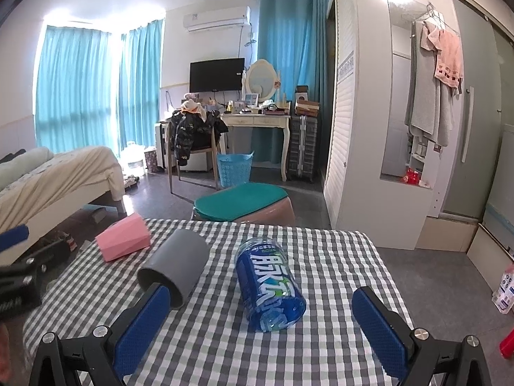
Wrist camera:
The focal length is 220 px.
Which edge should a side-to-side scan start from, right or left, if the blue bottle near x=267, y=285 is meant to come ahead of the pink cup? right
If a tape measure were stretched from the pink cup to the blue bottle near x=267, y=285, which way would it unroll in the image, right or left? right
